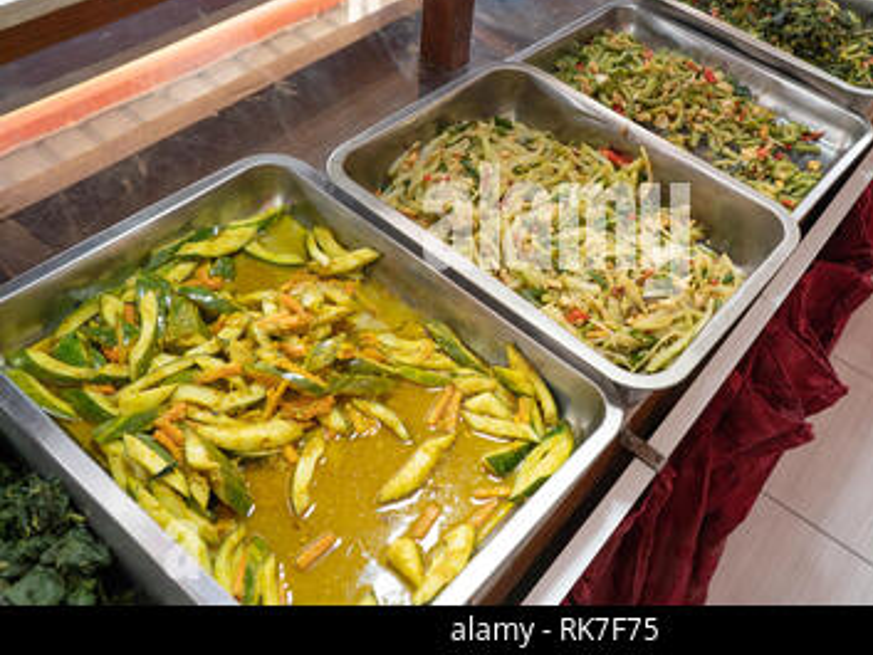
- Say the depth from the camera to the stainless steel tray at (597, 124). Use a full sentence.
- The stainless steel tray at (597, 124) has a depth from the camera of 55.3 in.
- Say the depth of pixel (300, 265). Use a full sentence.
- Pixel (300, 265) has a depth from the camera of 46.5 in.
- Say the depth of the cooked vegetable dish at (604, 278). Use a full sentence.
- The cooked vegetable dish at (604, 278) has a depth from the camera of 49.1 in.
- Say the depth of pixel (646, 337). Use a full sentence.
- Pixel (646, 337) has a depth from the camera of 47.2 in.
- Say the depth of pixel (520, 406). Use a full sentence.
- Pixel (520, 406) has a depth from the camera of 43.3 in.
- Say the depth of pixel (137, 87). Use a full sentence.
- Pixel (137, 87) has a depth from the camera of 50.6 in.
